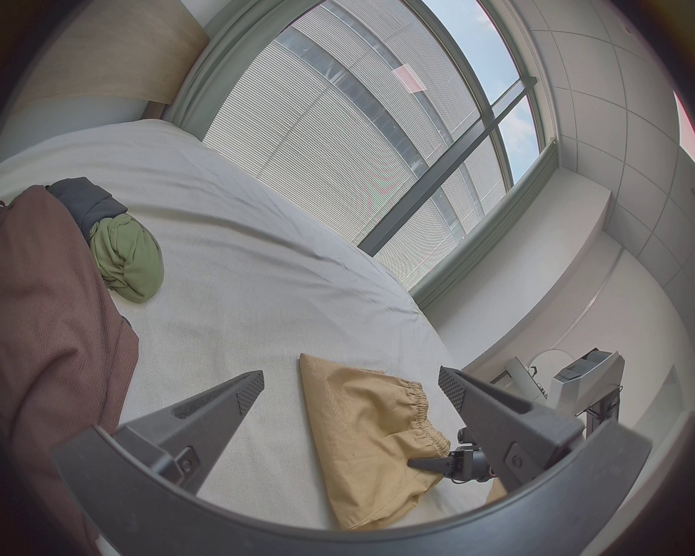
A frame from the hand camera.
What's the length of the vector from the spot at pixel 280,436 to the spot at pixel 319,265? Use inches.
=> Roughly 19.7 in
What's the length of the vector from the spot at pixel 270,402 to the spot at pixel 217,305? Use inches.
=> Roughly 6.3 in
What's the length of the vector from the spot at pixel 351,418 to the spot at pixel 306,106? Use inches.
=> Roughly 52.8 in
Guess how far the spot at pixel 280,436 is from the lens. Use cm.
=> Roughly 17.6 cm
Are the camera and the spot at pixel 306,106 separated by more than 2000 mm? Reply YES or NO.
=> NO
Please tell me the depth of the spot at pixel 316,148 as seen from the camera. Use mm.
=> Roughly 994 mm
